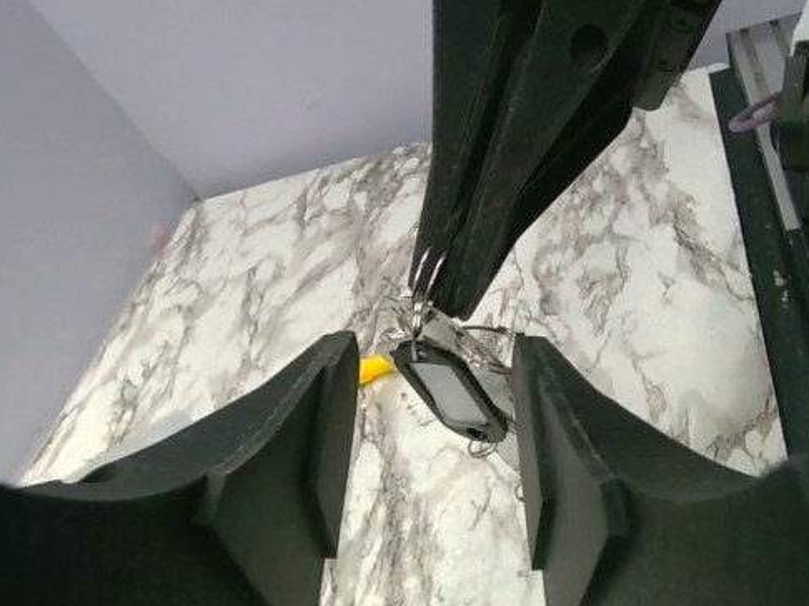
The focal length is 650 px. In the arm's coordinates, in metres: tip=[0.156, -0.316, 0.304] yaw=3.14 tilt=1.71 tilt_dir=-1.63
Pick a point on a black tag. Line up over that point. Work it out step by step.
Black tag: pixel (451, 393)
Going straight down, the gripper lands: below the picture
Gap right in the picture ≈ -0.009 m
Gap up in the picture ≈ 0.011 m
Picture right, in the arm's axes = (cos(yaw), sin(yaw)) = (cos(3.14), sin(3.14)) = (-1.000, 0.002)
Picture up, in the arm's axes = (-sin(yaw), cos(yaw)) = (-0.002, -1.000)
Move = gap right · picture right + gap up · picture up = -0.009 · (-1.000, 0.002) + 0.011 · (-0.002, -1.000) = (0.009, -0.011) m
New position = tip + move = (0.156, -0.316) + (0.009, -0.011) = (0.165, -0.327) m
Length of the move = √(0.009² + (-0.011)²) = 0.014 m
Lined up before moving (within 0.02 m)? 0.014 < 0.02, so yes
